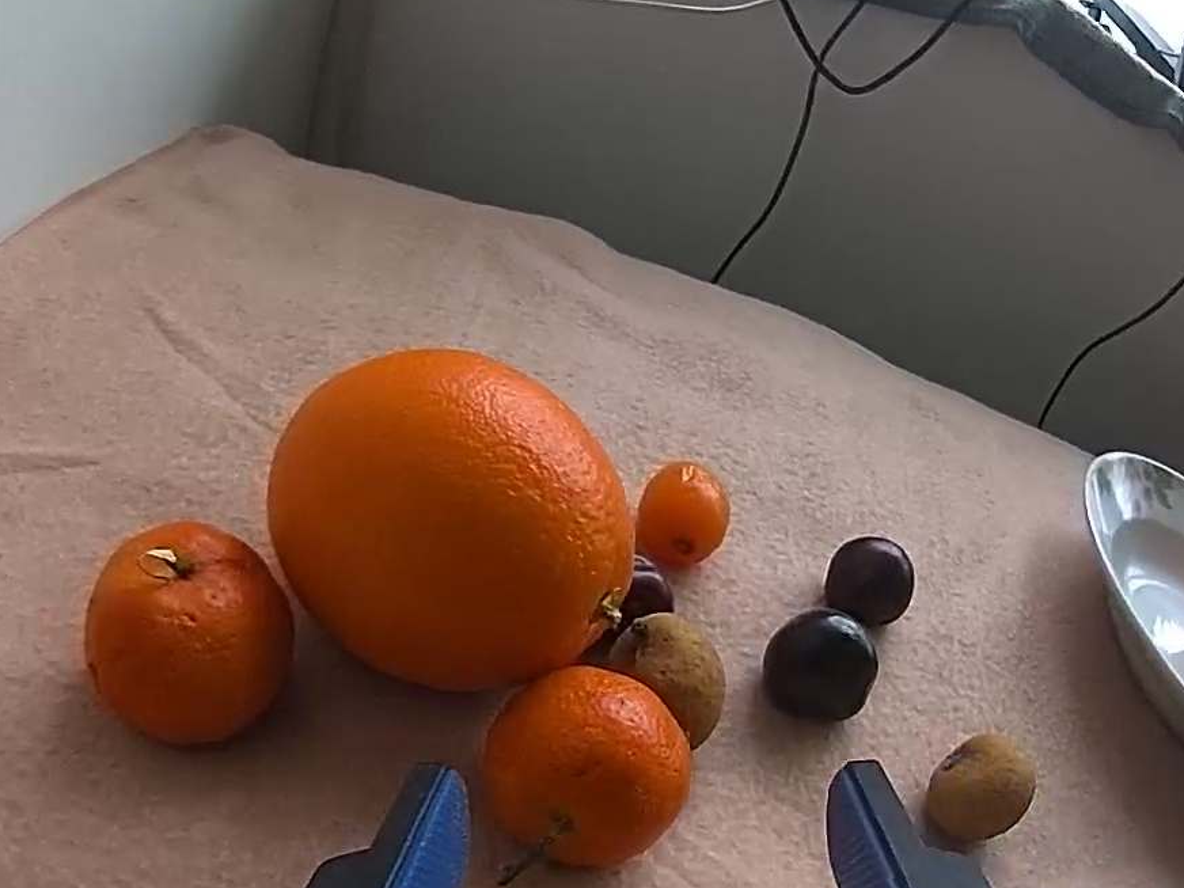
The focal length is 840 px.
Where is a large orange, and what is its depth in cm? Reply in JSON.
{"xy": [446, 511], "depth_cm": 13.5}
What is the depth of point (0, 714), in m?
0.120
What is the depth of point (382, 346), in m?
0.236
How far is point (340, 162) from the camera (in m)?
0.442
